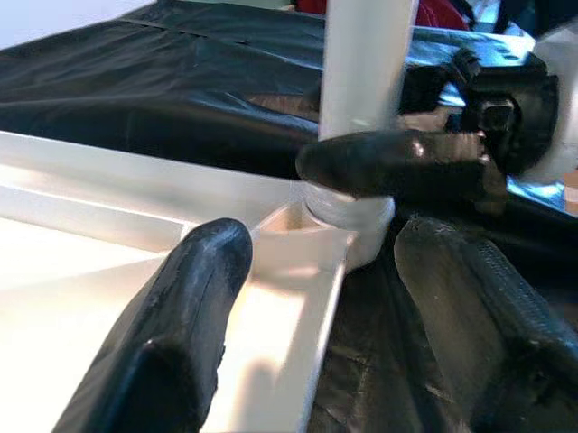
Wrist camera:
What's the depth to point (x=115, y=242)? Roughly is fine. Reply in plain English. The scene depth at point (x=115, y=242) is 23 cm.
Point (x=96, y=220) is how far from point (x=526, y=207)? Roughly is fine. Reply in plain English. The 3D distance between point (x=526, y=207) and point (x=96, y=220) comes to 26 cm.
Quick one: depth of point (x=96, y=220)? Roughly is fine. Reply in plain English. In camera coordinates, point (x=96, y=220) has a depth of 23 cm.
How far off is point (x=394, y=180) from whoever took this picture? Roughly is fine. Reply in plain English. Along the camera's viewing axis, point (x=394, y=180) is 15 cm out.
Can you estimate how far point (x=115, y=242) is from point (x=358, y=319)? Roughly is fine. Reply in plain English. Point (x=358, y=319) and point (x=115, y=242) are 16 cm apart.
